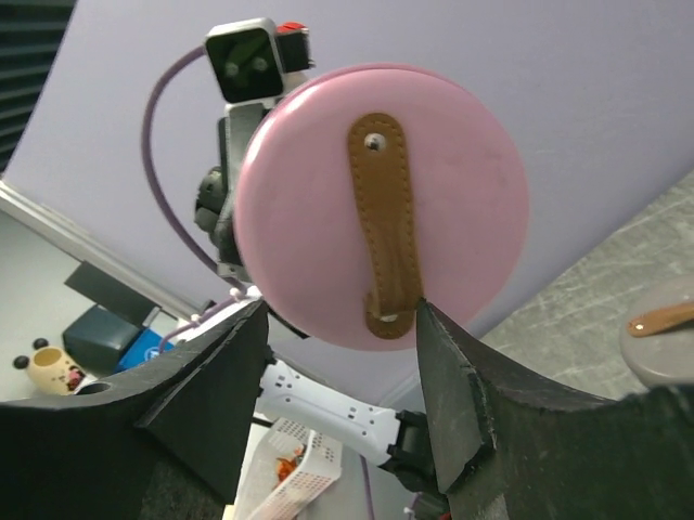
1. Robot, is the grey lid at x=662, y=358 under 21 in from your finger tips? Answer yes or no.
Yes
